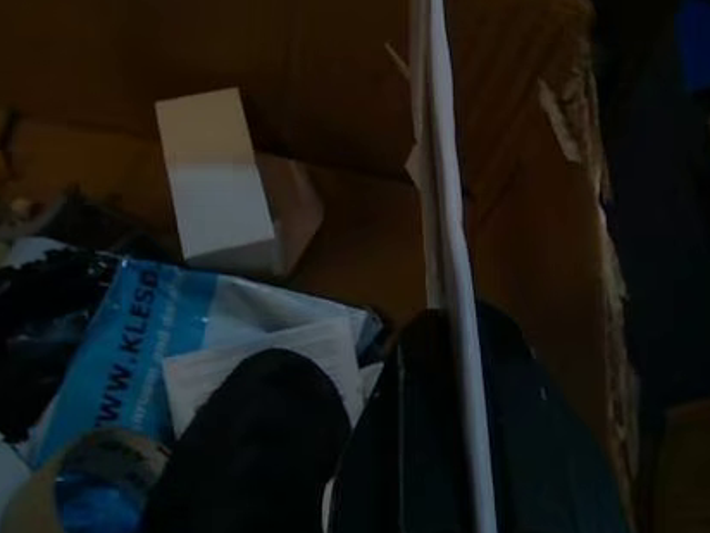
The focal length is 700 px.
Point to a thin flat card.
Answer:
(443, 166)

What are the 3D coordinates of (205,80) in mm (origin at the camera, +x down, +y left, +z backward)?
(-97, 77, -364)

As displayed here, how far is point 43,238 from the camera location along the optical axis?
0.34 metres

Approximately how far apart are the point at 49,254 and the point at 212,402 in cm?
10.2

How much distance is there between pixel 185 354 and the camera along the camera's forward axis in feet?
1.02

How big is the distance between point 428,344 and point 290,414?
230mm

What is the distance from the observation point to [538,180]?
1.134 ft

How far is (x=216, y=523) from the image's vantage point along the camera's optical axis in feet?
0.92

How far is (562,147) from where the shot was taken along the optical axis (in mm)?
314

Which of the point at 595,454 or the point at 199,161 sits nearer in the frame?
the point at 595,454

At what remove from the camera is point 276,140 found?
39.6cm

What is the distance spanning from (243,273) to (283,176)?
0.07 meters

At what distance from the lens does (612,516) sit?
69 millimetres

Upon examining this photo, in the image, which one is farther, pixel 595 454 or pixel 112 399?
pixel 112 399

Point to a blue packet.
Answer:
[176, 313]

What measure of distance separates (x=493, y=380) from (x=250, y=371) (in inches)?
9.55

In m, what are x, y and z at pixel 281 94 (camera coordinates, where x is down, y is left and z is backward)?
(-0.090, 0.038, -0.364)

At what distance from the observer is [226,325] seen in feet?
1.07

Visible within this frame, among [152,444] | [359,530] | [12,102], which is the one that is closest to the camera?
[359,530]
